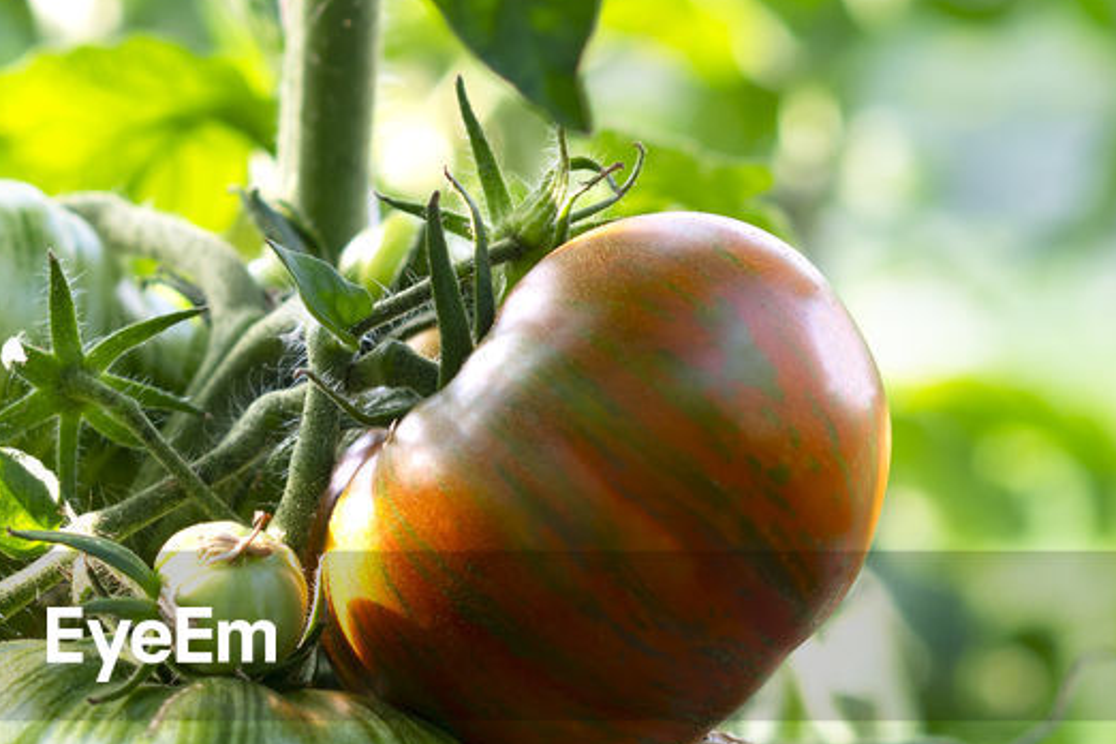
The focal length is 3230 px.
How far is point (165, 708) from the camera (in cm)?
37.9
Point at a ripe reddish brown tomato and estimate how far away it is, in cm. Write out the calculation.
Position in the image: (614, 505)
Edge pixels: (428, 713), (815, 268)
Apparent span = sqrt((815 - 428)**2 + (713 - 268)**2) = 590 px
True span ~ 7.0 cm
Depth = focal length * true span / apparent span = 3230 * 7.0 / 590 = 38.3 cm
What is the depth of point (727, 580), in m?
0.383
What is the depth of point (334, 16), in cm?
49.0
